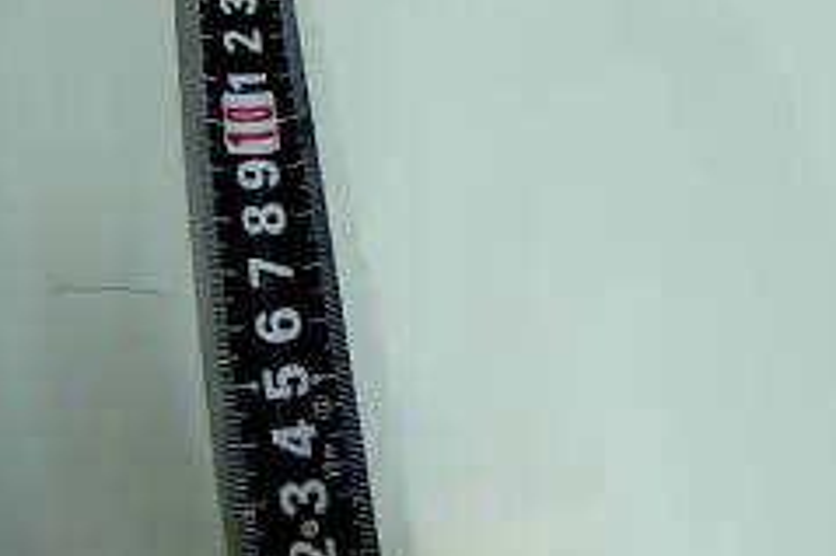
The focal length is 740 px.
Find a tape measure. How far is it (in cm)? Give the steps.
Pixel: (274, 344)
Edge pixels: (195, 240), (327, 219)
Span in the image = sqrt((327 - 195)^2 + (240 - 219)^2) = 134 px
Physical span ≈ 2.4 cm
Distance = focal length * physical span / span in the image = 740 * 2.4 / 134 = 13.3 cm
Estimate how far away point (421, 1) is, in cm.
16.1
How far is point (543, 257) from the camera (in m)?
0.144
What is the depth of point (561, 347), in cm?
13.9
